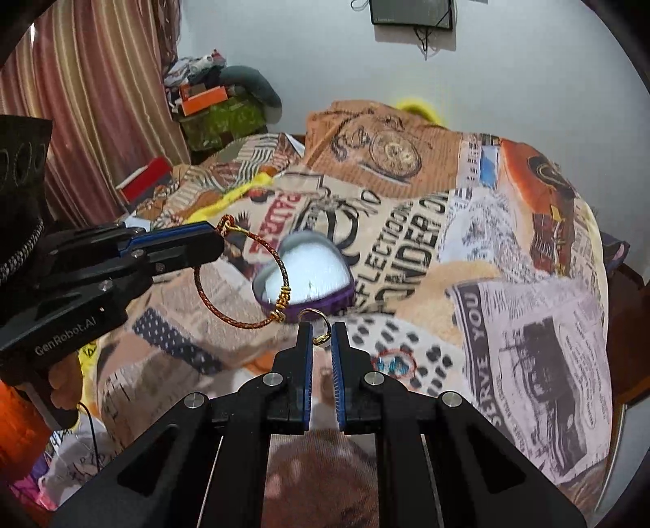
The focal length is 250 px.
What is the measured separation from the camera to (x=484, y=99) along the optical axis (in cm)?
81.7

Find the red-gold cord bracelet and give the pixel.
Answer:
[240,280]

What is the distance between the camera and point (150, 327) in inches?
9.98

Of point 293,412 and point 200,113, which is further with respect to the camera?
point 200,113

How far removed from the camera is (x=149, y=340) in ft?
0.79

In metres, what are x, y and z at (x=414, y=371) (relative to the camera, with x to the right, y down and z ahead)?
(0.074, 0.078, 0.169)

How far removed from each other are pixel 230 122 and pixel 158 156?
61.8 cm

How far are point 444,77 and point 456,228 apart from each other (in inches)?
45.09

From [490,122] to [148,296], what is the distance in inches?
58.74

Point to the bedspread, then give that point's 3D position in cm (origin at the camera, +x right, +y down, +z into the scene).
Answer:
[528, 325], at (21.7, 5.8, 18.3)

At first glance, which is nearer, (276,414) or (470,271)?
(276,414)

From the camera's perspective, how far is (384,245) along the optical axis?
290 millimetres

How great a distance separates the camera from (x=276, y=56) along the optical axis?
1.16 meters

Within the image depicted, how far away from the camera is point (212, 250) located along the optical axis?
12.6 cm

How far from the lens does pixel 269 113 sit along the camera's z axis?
1537 millimetres

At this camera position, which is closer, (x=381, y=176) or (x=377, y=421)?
(x=377, y=421)

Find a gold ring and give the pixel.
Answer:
[321,325]

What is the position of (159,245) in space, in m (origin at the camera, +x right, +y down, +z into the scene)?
(-0.078, -0.011, 0.108)

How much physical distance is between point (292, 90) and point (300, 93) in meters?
0.07

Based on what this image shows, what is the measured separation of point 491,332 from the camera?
7.10 inches
